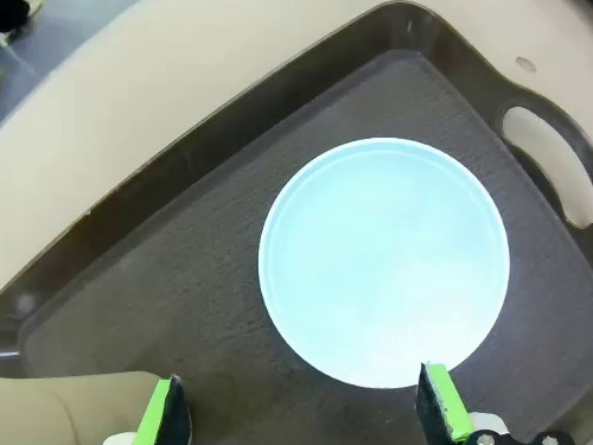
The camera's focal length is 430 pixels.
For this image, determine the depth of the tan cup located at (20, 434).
10.0 centimeters.
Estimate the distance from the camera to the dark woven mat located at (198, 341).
24.3 centimeters.
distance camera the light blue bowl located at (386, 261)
18.8 centimeters.
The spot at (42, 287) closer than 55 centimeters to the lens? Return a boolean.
True
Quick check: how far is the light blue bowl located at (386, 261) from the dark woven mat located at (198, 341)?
12.3 centimeters.
